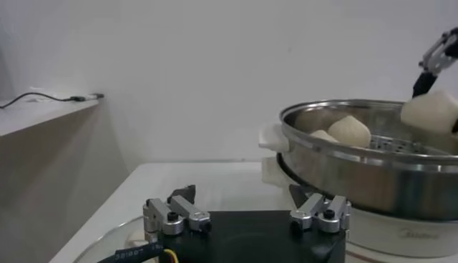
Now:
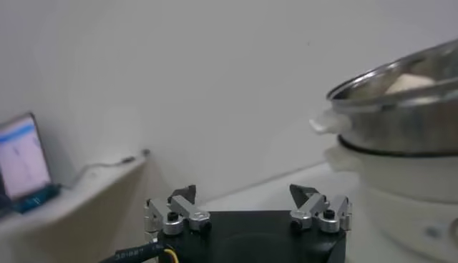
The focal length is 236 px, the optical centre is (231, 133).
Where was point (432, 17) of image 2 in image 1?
[395, 69]
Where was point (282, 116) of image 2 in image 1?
[243, 108]
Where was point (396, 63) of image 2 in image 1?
[347, 102]
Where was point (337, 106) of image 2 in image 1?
[284, 128]
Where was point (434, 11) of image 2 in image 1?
[397, 65]
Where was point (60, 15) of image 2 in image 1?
out of view
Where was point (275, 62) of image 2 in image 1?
[253, 55]
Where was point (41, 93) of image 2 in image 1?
out of view
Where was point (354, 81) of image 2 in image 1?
[309, 105]
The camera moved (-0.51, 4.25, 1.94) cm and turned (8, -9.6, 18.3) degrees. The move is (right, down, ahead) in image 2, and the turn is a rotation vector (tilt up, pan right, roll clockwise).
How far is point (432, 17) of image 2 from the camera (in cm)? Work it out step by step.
Same point in image 1: (395, 69)
Lens distortion: small
Without the rotation = (395, 69) rotated by (-8, 9.6, -18.3) degrees = (424, 38)
Disparity in y = 38 - 17 = 21 px
Pixels from centre = 38 - 133 = -95 px
Depth = (focal length * move down - pixels from centre * move ahead) / disparity = (236 * 4.25 - (-95) * 1.94) / 21 = (1003 - (-184.3)) / 21 = 1187.3 / 21 = 56.5 cm
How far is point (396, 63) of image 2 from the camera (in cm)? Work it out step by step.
Same point in image 1: (347, 102)
Lens distortion: small
Without the rotation = (347, 102) rotated by (-8, 9.6, -18.3) degrees = (385, 89)
Disparity in y = 89 - 63 = 26 px
Pixels from centre = 89 - 133 = -44 px
Depth = (focal length * move down - pixels from centre * move ahead) / disparity = (236 * 4.25 - (-44) * 1.94) / 26 = (1003 - (-85.36)) / 26 = 1088.36 / 26 = 41.9 cm
